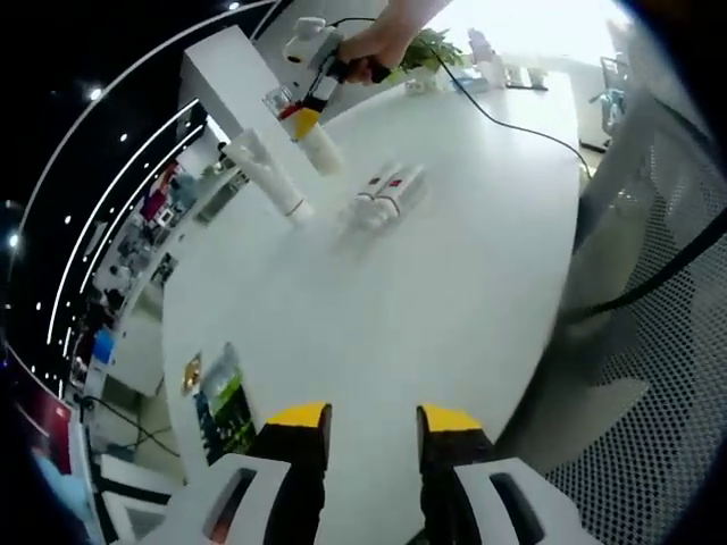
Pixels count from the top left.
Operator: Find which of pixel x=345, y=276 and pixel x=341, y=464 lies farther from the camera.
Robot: pixel x=345, y=276
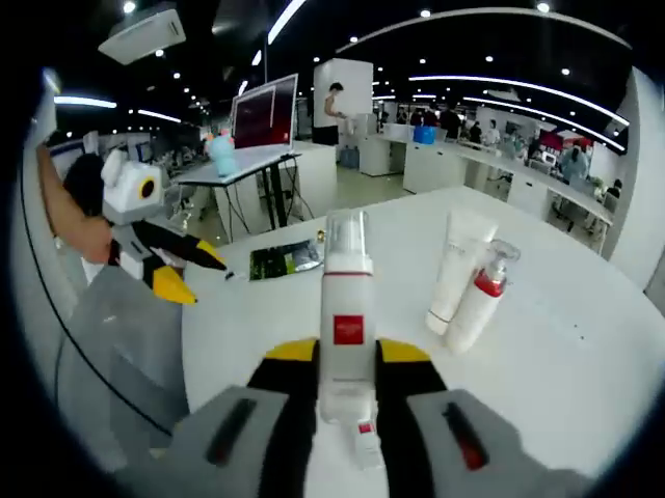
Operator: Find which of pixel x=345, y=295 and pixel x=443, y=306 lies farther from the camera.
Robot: pixel x=443, y=306
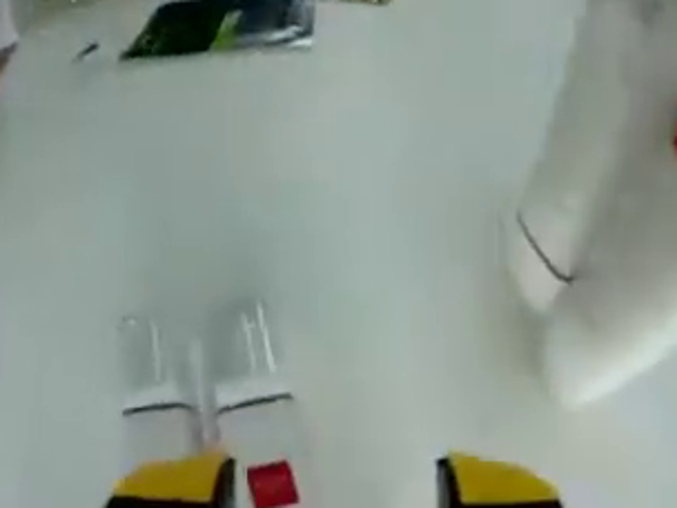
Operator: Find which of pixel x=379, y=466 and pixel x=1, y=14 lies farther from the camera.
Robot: pixel x=1, y=14
